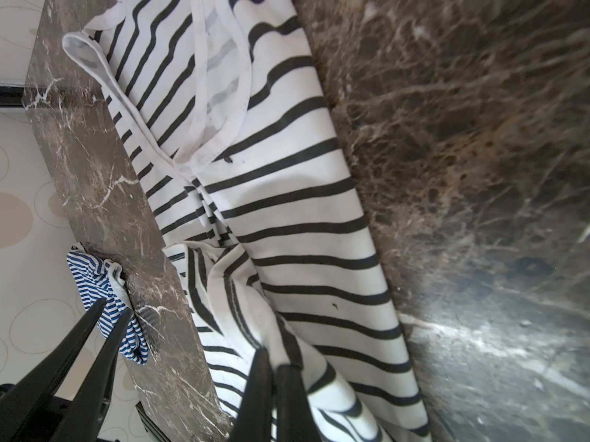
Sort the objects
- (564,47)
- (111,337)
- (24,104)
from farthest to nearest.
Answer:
1. (24,104)
2. (111,337)
3. (564,47)

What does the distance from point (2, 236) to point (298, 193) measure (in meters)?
0.664

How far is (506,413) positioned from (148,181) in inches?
11.11

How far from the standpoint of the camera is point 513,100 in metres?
0.087

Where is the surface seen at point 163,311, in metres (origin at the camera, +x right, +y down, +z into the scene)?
(-0.177, 0.112, 0.319)

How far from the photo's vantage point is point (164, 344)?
35.3cm

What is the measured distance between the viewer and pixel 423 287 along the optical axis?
121 millimetres

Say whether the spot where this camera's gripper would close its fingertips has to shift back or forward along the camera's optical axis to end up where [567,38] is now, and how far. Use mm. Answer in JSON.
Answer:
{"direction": "back", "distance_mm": 18}

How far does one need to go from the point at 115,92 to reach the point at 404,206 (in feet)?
0.812

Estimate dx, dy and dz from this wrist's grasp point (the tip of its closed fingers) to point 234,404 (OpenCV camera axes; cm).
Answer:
(-5.7, 13.0, 16.2)

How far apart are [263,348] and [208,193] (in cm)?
10.6

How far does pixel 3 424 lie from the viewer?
11.7 cm

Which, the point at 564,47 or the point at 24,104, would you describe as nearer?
the point at 564,47

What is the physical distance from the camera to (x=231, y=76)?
13.4 centimetres

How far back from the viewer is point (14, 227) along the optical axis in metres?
0.460

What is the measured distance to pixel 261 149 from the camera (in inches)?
5.28

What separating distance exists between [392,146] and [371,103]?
0.064 feet

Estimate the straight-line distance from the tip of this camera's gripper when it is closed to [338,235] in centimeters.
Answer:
6.1

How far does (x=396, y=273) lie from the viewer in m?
0.126

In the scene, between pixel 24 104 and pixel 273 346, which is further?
pixel 24 104

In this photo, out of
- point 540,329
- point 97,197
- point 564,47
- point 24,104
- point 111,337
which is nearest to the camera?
point 564,47

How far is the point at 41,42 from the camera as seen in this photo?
0.962 feet

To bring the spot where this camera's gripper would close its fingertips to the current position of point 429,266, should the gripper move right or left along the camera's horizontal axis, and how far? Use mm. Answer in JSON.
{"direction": "right", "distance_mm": 67}

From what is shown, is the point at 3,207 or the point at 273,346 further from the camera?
the point at 3,207

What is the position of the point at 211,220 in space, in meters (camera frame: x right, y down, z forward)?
(-0.065, 0.000, 0.186)

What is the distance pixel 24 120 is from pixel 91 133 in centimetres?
38.6

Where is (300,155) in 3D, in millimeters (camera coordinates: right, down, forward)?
(2, -31, 126)
